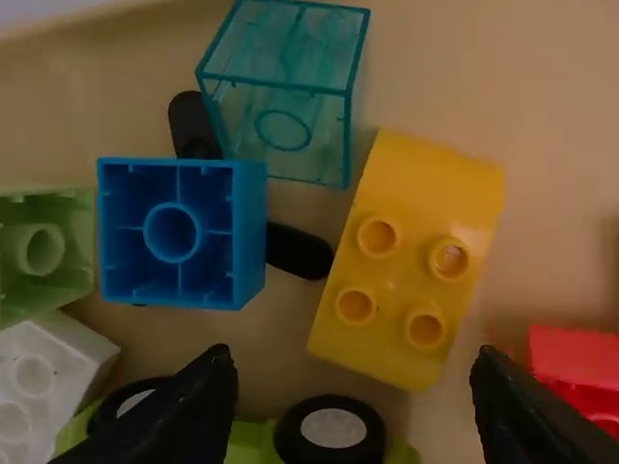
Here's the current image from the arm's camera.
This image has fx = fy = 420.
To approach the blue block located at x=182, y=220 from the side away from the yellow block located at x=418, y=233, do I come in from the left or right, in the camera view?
left

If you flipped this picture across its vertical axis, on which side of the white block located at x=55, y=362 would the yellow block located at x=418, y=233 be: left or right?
left

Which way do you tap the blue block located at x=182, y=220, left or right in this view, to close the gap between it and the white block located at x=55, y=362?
left

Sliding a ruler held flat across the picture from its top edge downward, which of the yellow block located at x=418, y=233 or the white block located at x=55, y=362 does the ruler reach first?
the yellow block

